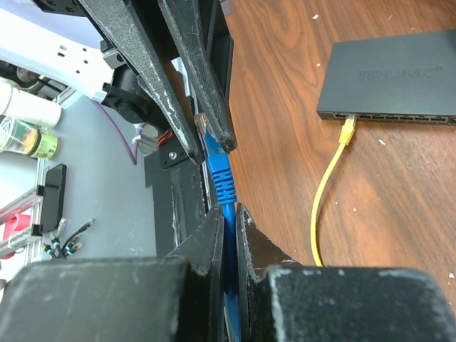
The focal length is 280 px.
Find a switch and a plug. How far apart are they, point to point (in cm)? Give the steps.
Switch: pixel (399, 71), depth ≈ 31.2 cm
Plug: pixel (219, 174), depth ≈ 12.2 cm
Difference across the image ≈ 22.5 cm
Depth difference = 31.2 − 12.2 = 19.0 cm
Distance = √(difference across the image² + depth difference²) = √(22.5² + 19.0²) = 29.4 cm
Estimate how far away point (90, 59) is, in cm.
39.1
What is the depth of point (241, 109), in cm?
45.8
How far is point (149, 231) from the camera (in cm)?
49.5
